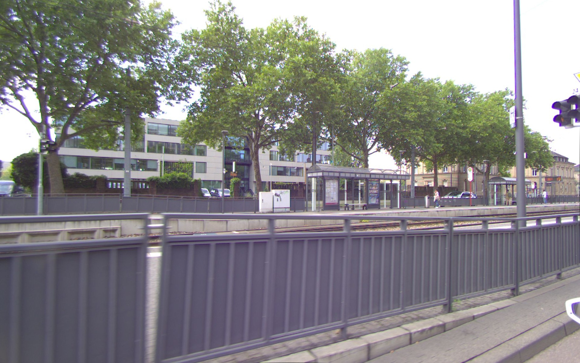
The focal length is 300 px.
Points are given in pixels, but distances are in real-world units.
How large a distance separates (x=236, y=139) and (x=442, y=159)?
130 ft

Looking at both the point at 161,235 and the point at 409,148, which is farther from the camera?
the point at 409,148

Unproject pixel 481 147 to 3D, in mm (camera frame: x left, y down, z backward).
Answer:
(-25851, -4722, -40603)

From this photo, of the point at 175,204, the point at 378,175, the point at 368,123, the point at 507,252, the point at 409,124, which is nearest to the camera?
the point at 507,252

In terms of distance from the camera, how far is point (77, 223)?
33.6 feet

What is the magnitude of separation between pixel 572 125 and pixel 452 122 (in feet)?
116

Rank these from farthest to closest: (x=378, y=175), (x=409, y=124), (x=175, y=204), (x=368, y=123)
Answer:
1. (x=368, y=123)
2. (x=409, y=124)
3. (x=378, y=175)
4. (x=175, y=204)

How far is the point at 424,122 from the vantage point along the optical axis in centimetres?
3032

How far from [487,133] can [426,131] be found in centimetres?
1420

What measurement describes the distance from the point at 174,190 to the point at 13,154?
13819 millimetres

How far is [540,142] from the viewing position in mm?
43896

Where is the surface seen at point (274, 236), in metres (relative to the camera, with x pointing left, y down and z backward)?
(0.66, 1.91, -11.19)

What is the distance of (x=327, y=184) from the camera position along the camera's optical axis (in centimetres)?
2106

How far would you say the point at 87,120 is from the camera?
28.5m

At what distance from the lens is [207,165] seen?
69140 mm

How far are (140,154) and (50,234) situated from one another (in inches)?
2271

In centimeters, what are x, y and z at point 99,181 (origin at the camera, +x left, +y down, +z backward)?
(1910, -19, -2943)

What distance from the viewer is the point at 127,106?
74.4ft

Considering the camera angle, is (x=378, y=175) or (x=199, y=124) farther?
(x=199, y=124)

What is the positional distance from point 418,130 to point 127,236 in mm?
26012

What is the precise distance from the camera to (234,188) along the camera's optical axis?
36645 millimetres

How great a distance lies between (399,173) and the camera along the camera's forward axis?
73.5ft
